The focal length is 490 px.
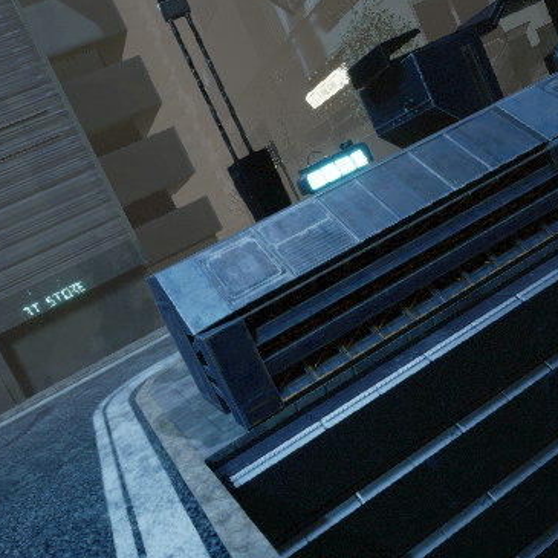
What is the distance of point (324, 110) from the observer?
3633 centimetres

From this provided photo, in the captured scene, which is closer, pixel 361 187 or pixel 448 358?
pixel 448 358

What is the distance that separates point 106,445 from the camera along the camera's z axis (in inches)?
275

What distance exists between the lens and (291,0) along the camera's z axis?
3473 centimetres

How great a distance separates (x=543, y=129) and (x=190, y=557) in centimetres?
760

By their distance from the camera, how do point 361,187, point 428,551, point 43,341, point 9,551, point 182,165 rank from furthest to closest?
point 182,165 > point 43,341 > point 361,187 > point 428,551 > point 9,551

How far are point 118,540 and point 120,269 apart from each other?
11.7 meters

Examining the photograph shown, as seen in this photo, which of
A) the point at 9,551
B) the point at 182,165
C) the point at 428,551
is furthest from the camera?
the point at 182,165

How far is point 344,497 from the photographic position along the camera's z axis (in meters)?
5.59

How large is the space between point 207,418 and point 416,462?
8.41ft

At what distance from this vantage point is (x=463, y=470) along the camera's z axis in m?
6.07

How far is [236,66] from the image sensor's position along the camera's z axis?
43.5 metres

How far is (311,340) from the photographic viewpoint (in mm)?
5833

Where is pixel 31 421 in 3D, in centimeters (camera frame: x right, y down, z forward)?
(-599, 344, 1093)

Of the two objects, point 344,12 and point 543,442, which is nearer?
point 543,442

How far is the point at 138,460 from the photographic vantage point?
5.94 m

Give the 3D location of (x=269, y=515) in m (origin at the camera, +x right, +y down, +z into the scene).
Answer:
(-0.13, 2.46, 5.06)

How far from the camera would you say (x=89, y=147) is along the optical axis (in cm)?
1474

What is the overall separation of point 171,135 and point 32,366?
33.7 ft

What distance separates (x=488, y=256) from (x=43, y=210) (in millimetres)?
12484

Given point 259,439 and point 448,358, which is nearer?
point 259,439

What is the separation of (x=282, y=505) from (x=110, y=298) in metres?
11.6

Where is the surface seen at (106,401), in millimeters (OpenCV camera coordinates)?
(-3604, 2535, 9620)
